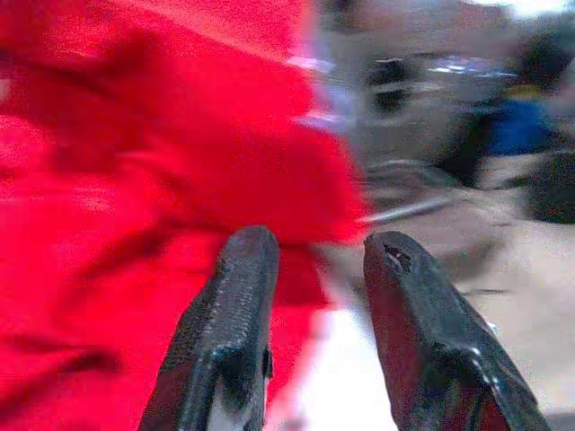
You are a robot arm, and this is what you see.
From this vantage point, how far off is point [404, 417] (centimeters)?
about 6.8 cm

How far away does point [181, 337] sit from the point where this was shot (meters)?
about 0.062 m

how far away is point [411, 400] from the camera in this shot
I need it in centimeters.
about 6.6 cm

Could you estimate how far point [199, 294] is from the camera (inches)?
about 2.7 in

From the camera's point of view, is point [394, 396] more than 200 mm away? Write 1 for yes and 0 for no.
0

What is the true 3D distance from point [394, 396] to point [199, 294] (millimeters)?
about 45 mm

